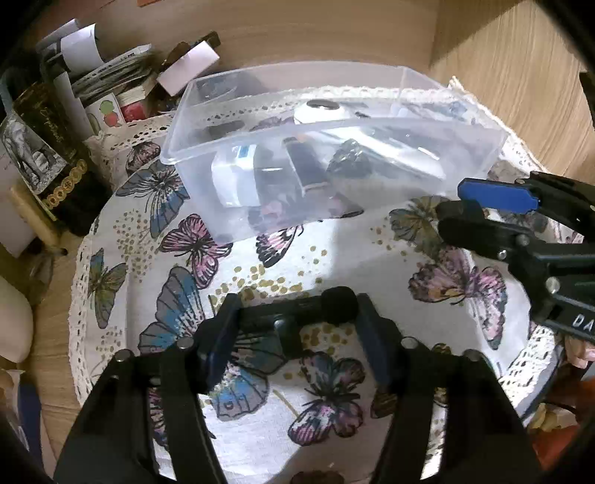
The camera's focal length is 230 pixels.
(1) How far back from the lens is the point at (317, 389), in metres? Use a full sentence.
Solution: Looking through the camera, the point at (317, 389) is about 0.096 metres away.
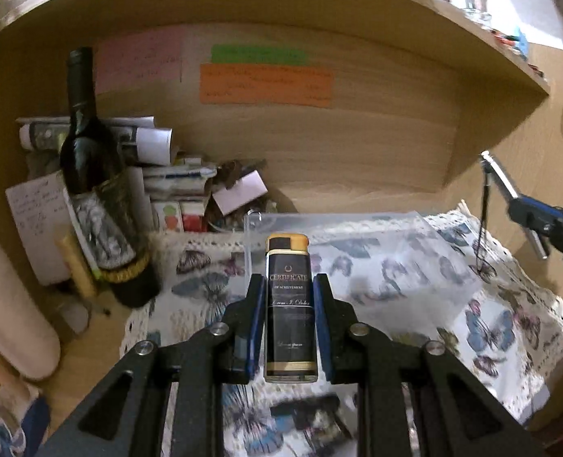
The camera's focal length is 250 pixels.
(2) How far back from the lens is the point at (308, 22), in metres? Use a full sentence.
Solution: Looking through the camera, the point at (308, 22) is about 0.256 metres away.
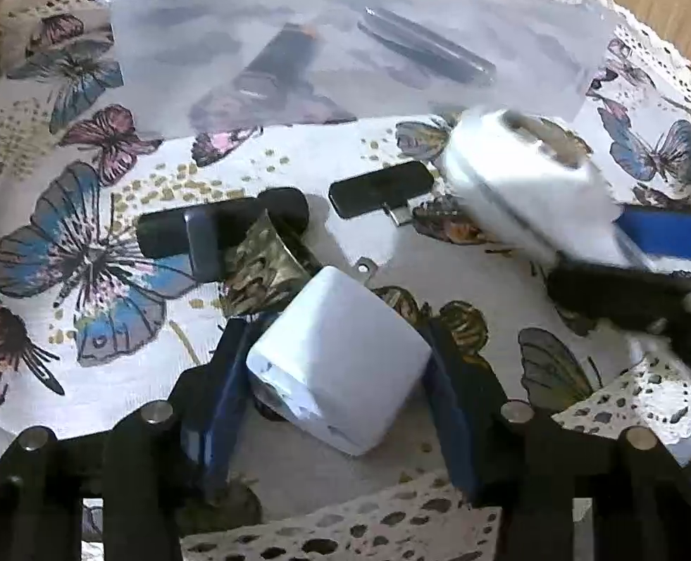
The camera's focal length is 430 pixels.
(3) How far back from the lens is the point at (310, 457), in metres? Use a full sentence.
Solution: Looking through the camera, the point at (310, 457) is about 0.110 metres away.
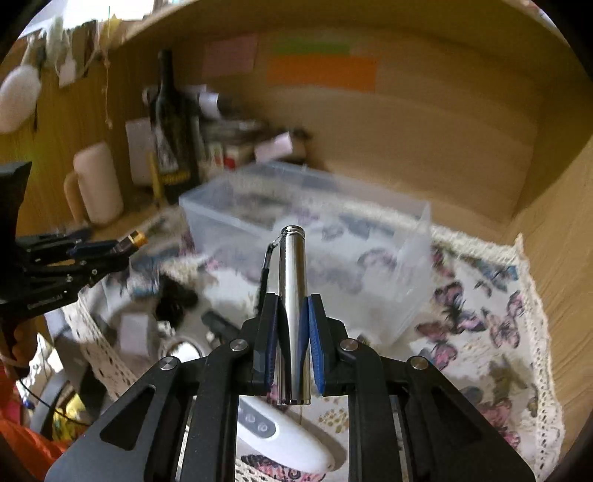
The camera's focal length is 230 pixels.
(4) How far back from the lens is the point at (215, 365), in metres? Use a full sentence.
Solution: Looking through the camera, the point at (215, 365) is about 0.061 metres away.
